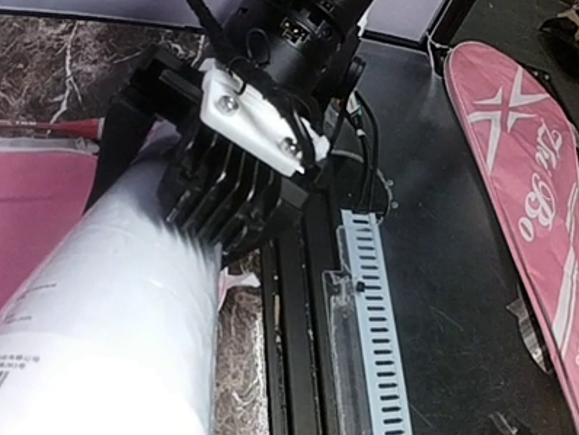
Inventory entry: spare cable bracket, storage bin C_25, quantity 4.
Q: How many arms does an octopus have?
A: An octopus has eight arms.
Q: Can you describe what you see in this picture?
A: A black robot gripper is at a large white cylindrical object with small print on it, beside a pale slotted strip on a dark surface and a pink item with white lettering on the right.
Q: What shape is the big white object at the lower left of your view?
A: It is rounded and long, roughly like a cylinder.
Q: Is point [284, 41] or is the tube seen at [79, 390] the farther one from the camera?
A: point [284, 41]
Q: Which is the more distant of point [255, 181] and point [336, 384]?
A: point [336, 384]
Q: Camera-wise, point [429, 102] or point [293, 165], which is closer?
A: point [293, 165]
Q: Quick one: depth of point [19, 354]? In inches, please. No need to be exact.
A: about 3 in
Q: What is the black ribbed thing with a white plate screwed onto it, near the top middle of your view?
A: A robot gripper
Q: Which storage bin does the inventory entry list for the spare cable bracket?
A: C_25
